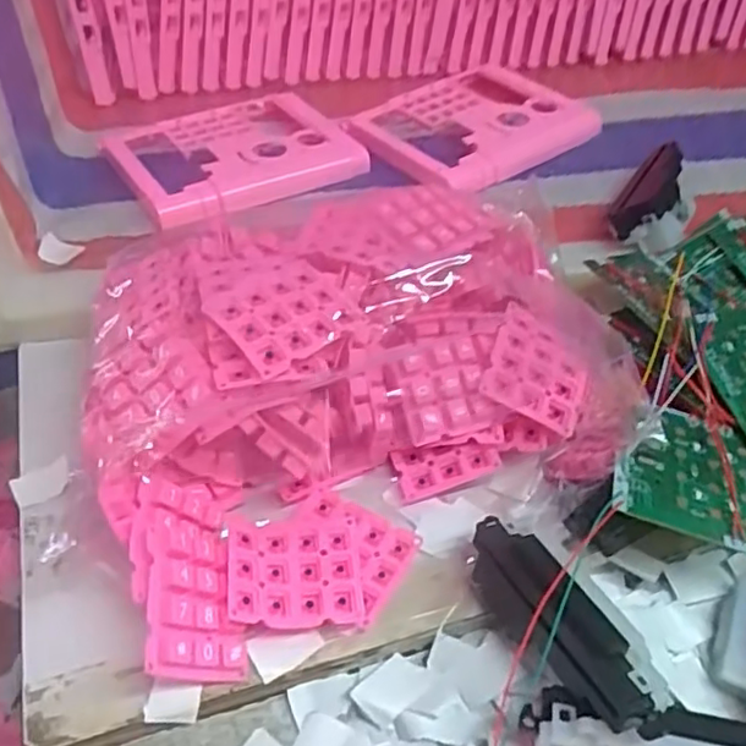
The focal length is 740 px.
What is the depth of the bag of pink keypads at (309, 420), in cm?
37.7
